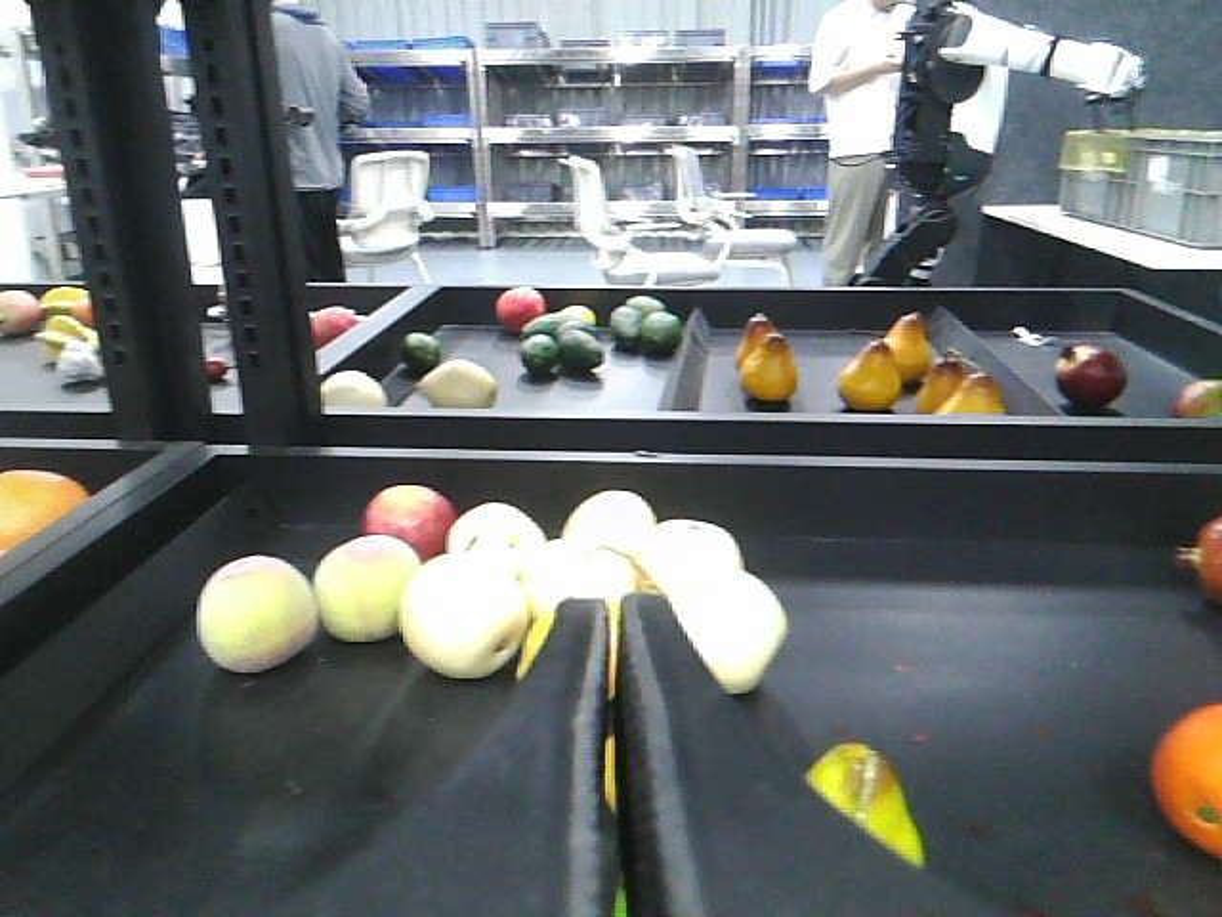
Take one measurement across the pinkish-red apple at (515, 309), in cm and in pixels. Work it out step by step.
True size ≈ 8.0 cm
Endpoints: (502, 323), (536, 289)
Apparent size = sqrt((536 - 502)^2 + (323 - 289)^2) = 48 px
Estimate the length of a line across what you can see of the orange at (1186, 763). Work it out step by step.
True size ≈ 6.0 cm
Endpoints: (1186, 715), (1186, 837)
Apparent size = 837 - 715 = 122 px
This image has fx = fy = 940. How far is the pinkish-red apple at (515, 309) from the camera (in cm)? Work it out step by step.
Depth = focal length * true size / apparent size = 940 * 8.0 / 48 = 156.7 cm
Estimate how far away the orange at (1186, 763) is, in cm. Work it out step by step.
Depth = focal length * true size / apparent size = 940 * 6.0 / 122 = 46.2 cm
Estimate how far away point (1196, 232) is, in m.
2.043
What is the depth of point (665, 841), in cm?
6.9
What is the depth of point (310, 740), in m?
0.587
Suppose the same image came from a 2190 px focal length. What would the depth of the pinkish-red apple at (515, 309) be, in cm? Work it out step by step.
Depth = focal length * true size / apparent size = 2190 * 8.0 / 48 = 365.0 cm
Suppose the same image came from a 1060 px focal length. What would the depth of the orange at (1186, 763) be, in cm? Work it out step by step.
Depth = focal length * true size / apparent size = 1060 * 6.0 / 122 = 52.1 cm
